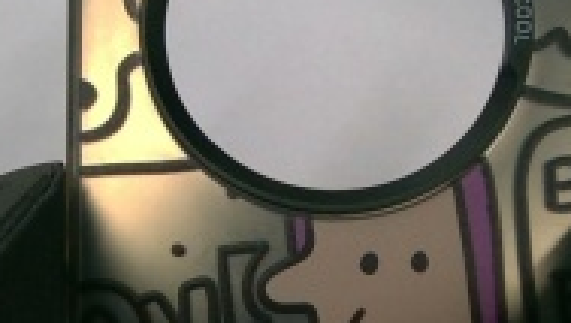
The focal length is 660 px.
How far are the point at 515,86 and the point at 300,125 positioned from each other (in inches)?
6.12

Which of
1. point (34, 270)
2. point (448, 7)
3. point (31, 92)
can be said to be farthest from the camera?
point (448, 7)

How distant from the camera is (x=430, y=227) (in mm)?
85

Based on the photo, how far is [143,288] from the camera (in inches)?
3.40

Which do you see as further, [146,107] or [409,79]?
[409,79]

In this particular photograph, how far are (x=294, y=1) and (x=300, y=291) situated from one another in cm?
20.3

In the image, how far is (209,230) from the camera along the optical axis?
0.087 meters

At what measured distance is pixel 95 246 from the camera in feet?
0.289

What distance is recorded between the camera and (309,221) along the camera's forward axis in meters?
0.087

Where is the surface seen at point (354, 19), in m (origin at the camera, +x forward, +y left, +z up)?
(0.266, -0.028, 0.057)

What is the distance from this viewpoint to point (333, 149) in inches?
9.26

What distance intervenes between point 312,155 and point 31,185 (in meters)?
0.156

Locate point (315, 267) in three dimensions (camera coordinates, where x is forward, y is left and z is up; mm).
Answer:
(85, -4, -14)

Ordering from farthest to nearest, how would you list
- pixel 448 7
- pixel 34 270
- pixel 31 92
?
pixel 448 7 > pixel 31 92 > pixel 34 270

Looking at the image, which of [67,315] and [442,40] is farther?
[442,40]

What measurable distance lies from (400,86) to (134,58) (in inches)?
6.78

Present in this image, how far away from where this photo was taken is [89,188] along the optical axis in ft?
0.293

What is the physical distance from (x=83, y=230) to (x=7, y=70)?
185mm

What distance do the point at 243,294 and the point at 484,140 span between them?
0.037 meters

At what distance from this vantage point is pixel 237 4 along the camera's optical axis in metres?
0.268

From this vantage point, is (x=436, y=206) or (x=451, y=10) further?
(x=451, y=10)

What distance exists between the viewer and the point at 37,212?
3.18 inches

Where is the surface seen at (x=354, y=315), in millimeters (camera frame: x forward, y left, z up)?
(84, -9, -20)
